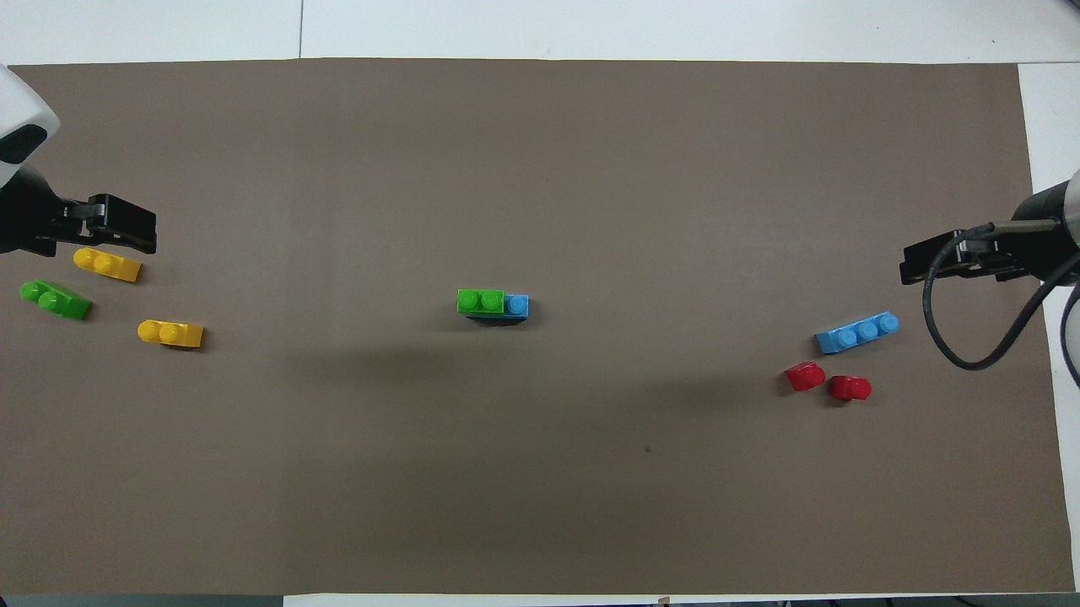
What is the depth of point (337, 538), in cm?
81.7
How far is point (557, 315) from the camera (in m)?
0.85
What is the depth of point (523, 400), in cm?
84.3
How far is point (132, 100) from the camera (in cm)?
89.7
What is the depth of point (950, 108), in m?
0.89
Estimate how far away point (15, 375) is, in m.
0.85
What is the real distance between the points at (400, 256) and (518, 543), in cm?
45.1
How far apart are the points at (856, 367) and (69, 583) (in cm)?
116.2
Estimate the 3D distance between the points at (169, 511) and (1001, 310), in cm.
123.7
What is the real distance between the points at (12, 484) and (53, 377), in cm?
15.7
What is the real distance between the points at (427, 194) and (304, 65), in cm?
28.2
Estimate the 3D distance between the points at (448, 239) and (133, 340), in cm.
48.0
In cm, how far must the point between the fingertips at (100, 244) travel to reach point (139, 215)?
9.9
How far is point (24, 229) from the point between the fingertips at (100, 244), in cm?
13.4
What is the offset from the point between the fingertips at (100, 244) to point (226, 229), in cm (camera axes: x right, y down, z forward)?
-5.7, -5.6, 32.5
